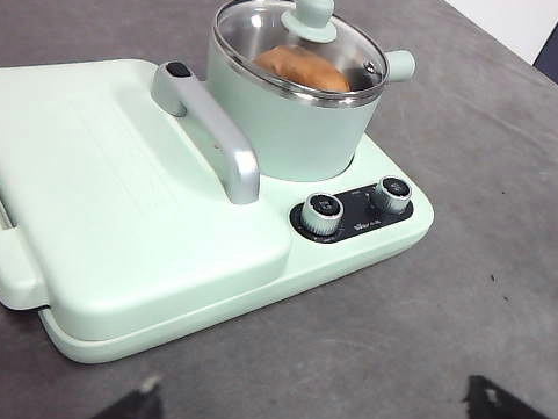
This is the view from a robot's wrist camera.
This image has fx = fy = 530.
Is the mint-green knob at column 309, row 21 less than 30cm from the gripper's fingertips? nope
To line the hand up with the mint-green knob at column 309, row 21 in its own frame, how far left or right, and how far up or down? left by 0.7cm; up by 10.9cm
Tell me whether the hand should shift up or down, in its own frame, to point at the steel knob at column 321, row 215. down
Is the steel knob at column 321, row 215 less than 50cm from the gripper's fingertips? yep
